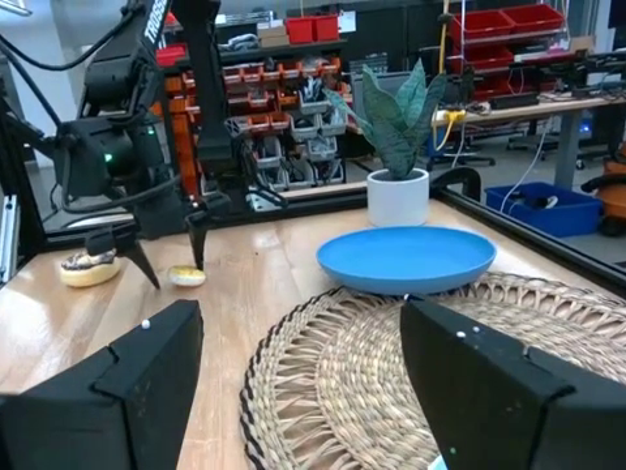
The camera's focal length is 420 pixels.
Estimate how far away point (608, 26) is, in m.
3.708
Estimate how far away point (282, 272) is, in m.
0.559
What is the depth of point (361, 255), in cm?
53.9
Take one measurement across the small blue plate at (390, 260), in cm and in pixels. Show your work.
Physical size ≈ 18.3 cm
Edge pixels: (321, 263), (493, 257)
Size in pixels = √((493 − 321)² + (263 − 257)²) = 172 px
